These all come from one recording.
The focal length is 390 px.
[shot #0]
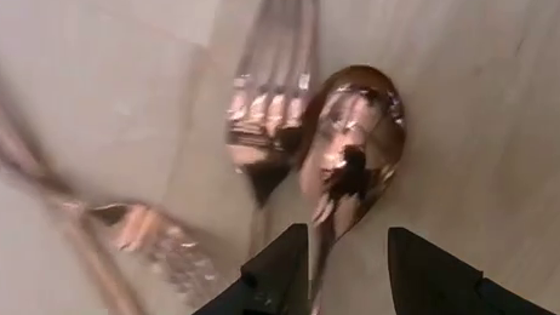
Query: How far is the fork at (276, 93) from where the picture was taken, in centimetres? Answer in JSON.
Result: {"result_cm": 13.9}
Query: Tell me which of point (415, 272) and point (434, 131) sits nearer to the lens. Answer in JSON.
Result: {"result": "point (415, 272)"}
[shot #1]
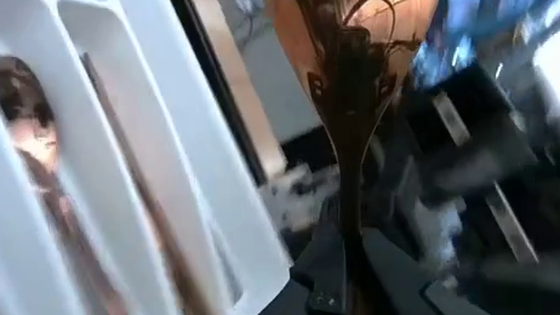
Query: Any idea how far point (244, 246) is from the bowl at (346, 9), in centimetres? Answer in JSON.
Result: {"result_cm": 29.7}
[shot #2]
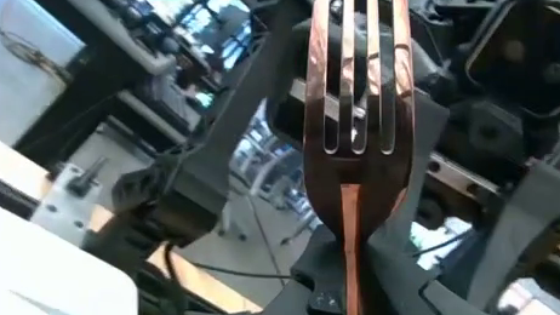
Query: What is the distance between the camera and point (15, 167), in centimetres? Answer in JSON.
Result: {"result_cm": 47.8}
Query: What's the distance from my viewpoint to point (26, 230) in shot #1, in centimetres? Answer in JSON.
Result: {"result_cm": 20.0}
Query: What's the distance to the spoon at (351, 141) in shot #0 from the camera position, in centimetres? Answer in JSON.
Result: {"result_cm": 12.9}
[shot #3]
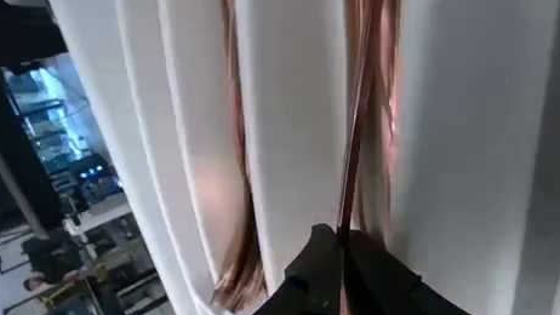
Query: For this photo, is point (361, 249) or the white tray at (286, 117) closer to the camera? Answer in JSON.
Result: {"result": "point (361, 249)"}
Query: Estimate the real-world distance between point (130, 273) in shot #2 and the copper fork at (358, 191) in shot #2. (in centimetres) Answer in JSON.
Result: {"result_cm": 37.2}
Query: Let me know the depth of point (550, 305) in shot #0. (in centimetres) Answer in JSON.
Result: {"result_cm": 13.4}
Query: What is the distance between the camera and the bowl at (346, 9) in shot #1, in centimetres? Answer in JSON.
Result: {"result_cm": 9.1}
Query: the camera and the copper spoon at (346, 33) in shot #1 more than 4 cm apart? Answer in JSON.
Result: {"result": true}
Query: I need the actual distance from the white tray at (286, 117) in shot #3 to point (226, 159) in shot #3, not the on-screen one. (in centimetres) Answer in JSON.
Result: {"result_cm": 5.6}
